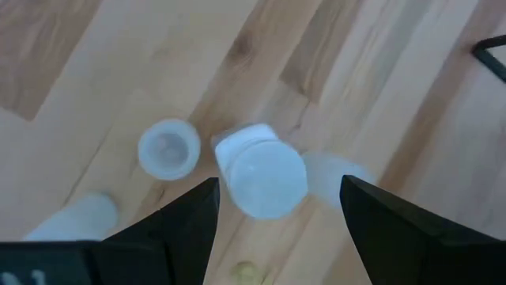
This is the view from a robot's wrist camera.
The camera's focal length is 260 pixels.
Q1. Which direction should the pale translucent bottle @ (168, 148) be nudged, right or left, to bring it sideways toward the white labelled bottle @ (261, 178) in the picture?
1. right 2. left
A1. 1

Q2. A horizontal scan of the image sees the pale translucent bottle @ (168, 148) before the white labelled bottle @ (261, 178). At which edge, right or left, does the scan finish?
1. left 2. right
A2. 2

